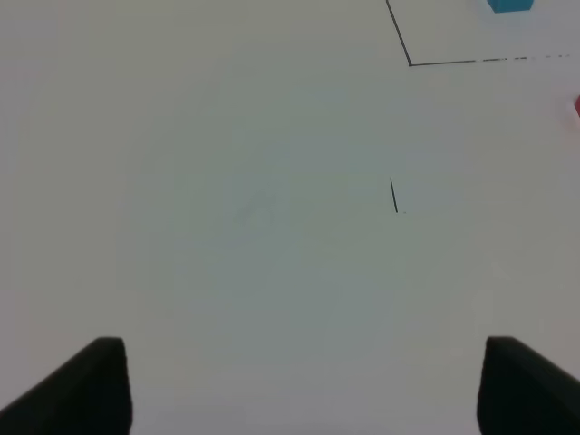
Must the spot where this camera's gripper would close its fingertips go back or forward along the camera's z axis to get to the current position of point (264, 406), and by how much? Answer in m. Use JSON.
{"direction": "forward", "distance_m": 0.211}

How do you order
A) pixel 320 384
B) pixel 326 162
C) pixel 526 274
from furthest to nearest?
1. pixel 326 162
2. pixel 526 274
3. pixel 320 384

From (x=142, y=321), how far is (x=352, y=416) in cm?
14.9

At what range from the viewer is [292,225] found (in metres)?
0.419

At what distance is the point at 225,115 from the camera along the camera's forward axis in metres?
0.493

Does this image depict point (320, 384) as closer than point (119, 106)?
Yes

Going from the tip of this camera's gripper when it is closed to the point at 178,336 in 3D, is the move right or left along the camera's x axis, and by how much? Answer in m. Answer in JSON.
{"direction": "left", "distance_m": 0.079}

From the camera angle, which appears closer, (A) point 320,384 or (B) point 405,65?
(A) point 320,384

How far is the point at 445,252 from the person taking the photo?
0.408 meters

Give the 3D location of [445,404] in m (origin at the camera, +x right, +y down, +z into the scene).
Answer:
(0.092, 0.113, 0.340)

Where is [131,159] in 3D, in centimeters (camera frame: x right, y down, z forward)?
(-13.5, -5.0, 45.6)

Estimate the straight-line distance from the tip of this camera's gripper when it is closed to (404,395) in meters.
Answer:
0.241

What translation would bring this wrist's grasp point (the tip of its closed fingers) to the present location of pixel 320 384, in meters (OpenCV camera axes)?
(0.012, 0.072, 0.221)

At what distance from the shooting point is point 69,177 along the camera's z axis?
0.442 m

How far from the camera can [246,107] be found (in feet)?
1.638

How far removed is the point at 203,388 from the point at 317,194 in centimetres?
17.5

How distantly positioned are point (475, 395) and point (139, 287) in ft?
0.759

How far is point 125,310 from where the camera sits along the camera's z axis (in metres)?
0.371

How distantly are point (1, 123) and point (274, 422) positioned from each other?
34.8cm

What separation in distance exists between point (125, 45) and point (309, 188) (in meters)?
0.255

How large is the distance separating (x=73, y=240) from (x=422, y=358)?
260 millimetres

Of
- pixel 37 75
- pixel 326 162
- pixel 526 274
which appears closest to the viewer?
pixel 526 274

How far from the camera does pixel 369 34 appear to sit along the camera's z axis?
1.874ft

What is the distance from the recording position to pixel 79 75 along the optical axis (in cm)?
51.9

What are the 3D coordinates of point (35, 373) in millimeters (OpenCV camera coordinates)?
(-160, 94, 342)

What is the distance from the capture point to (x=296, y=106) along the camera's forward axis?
1.647ft
